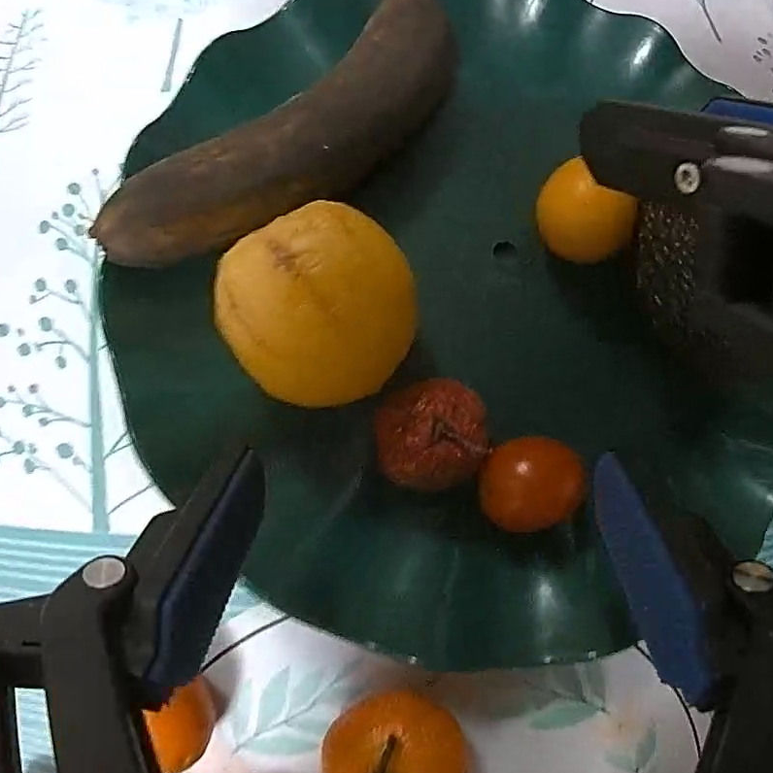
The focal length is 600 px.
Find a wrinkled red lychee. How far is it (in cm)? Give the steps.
Position in the image: (431, 433)
Edges: (375, 442), (486, 428)
Size in pixels = √((486 − 375)² + (442 − 428)²) = 112 px
Physical size ≈ 2.8 cm
Distance from the camera = focal length × physical size / size in pixels = 600 × 2.8 / 112 = 15.0 cm
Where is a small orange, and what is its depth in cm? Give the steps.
Position in the image: (584, 224)
Edges: (542, 186), (622, 248)
Size in pixels = √((622 − 542)² + (248 − 186)²) = 101 px
Physical size ≈ 3.0 cm
Distance from the camera = focal length × physical size / size in pixels = 600 × 3.0 / 101 = 17.8 cm
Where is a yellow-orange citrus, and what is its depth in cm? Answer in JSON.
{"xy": [315, 317], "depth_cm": 12.8}
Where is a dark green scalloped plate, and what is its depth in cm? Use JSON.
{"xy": [708, 472], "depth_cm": 16.9}
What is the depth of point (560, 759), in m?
0.143
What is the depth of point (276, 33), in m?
0.189
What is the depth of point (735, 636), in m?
0.063
